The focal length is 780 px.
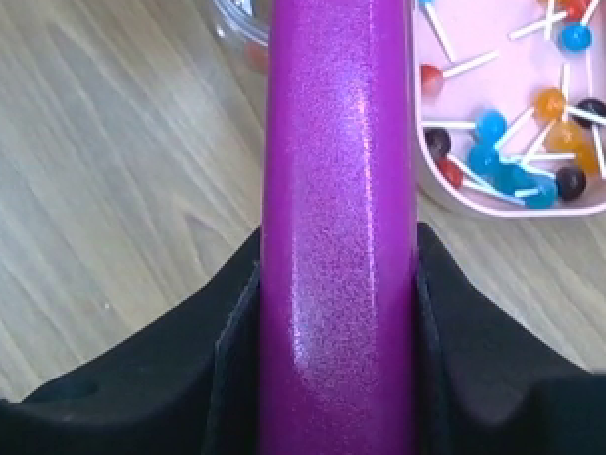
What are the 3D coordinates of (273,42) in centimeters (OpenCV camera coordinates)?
(-0.4, -2.7, 11.3)

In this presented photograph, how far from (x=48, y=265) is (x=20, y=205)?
2.7cm

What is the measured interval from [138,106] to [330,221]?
0.789 feet

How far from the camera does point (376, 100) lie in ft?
0.36

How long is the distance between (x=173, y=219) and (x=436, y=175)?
0.11 m

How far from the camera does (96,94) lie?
33.0 cm

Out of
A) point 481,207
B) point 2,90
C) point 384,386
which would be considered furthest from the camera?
point 2,90

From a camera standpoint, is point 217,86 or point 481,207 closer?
point 481,207

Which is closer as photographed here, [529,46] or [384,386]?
[384,386]

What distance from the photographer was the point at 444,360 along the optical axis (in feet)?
0.28

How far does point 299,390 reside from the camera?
10.6 centimetres

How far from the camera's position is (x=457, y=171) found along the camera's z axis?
32.9 centimetres

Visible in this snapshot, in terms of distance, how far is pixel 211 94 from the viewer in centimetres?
33.4

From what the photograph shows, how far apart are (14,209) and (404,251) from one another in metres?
0.25

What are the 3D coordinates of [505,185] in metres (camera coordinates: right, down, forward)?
(0.087, -0.018, 0.331)

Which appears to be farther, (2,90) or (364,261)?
(2,90)

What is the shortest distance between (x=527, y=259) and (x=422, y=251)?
23.2 centimetres

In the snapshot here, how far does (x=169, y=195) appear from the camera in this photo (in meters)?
0.33

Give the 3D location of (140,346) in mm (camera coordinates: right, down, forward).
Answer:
(-19, 13, 94)

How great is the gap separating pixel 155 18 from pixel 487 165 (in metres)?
0.16

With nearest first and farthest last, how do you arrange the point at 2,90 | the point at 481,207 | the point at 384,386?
1. the point at 384,386
2. the point at 481,207
3. the point at 2,90

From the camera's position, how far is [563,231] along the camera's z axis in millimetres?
345

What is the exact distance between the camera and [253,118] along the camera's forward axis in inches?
13.21
